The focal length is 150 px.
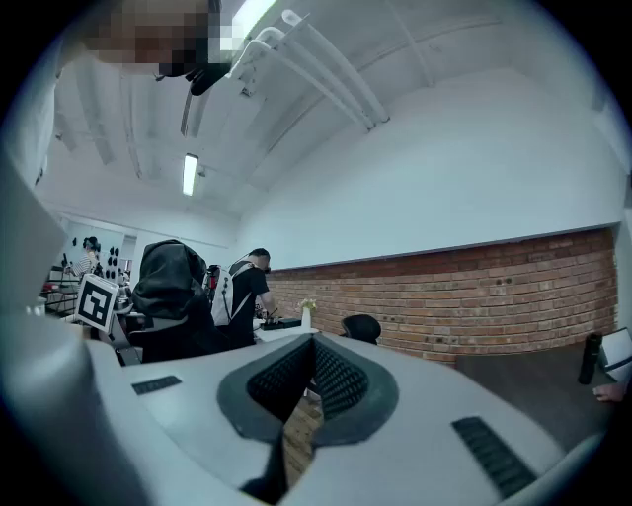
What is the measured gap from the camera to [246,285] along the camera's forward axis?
3.350 ft

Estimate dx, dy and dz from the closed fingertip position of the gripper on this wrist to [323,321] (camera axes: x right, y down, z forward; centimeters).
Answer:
(7.4, 60.8, 127.6)

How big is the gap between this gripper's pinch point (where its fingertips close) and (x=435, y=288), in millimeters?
1074

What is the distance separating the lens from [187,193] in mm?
2059

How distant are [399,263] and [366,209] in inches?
19.60

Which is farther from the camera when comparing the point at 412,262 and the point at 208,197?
the point at 208,197

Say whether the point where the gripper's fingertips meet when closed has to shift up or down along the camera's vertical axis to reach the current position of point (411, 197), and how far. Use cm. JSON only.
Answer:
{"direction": "up", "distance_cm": 45.5}

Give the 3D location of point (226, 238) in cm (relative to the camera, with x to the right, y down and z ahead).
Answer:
(-201.5, -34.4, 304.5)

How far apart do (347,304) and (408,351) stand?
60.5cm

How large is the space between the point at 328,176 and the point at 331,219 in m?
0.556

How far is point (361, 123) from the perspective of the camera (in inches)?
46.51

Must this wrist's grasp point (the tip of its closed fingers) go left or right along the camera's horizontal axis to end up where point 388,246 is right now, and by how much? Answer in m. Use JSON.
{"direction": "right", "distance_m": 0.510}

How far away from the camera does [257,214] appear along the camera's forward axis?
2682 mm

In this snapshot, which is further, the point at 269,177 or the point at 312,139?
the point at 269,177

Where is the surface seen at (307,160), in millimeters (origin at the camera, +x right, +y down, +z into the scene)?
(-125, -1313, 1895)

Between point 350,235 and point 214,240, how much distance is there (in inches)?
116.62

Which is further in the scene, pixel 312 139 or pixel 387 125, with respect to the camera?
pixel 312 139

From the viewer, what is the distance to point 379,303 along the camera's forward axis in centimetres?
106.2

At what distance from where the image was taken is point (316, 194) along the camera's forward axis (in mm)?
1621

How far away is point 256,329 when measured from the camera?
1253 millimetres

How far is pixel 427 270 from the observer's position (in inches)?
34.48

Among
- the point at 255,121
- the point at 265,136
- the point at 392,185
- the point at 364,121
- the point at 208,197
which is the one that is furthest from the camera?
the point at 208,197

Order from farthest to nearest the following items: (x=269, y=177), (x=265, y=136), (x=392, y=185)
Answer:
(x=269, y=177)
(x=265, y=136)
(x=392, y=185)

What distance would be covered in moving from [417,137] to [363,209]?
0.776 metres

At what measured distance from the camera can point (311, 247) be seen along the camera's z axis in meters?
1.511

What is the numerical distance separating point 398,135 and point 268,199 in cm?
217.7

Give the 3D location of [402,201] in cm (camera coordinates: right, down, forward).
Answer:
(61.8, -38.1, 95.7)
